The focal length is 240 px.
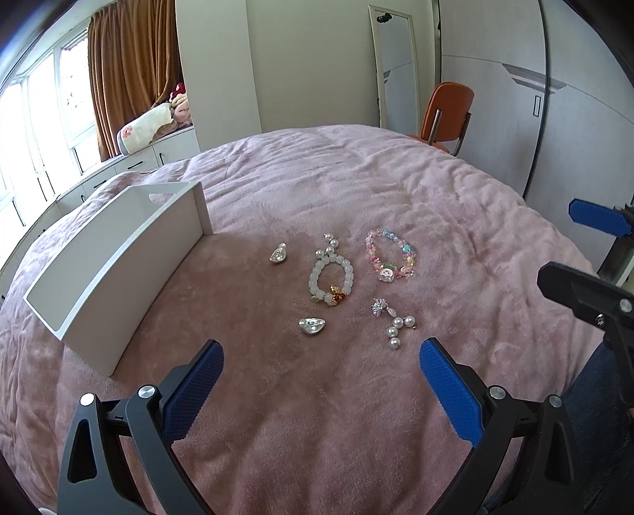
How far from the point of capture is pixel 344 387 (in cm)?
20.9

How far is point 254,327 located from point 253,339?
15mm

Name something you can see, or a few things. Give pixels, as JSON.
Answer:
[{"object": "white bead bracelet", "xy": [331, 282]}, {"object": "white rectangular box", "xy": [99, 273]}]

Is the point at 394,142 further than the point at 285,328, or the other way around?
the point at 394,142

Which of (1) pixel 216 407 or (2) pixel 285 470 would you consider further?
(1) pixel 216 407

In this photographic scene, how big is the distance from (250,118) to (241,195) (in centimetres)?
102.8

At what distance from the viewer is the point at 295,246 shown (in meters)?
0.334

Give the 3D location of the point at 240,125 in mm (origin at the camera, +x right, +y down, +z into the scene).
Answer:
(-450, -843, 1148)

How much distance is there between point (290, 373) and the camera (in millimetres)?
220

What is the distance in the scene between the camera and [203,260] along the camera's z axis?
0.325 m

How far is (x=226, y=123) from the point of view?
1.109 m

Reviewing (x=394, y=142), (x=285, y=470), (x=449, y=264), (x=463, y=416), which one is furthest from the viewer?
(x=394, y=142)

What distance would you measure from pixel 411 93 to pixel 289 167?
1573 millimetres

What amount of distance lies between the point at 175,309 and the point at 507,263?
452mm

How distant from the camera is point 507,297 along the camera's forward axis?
23.9 centimetres

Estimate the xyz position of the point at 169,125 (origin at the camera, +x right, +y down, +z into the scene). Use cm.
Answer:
(-101.5, -100.3, 119.4)

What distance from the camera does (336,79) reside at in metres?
1.186

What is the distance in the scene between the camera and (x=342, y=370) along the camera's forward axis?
0.723ft
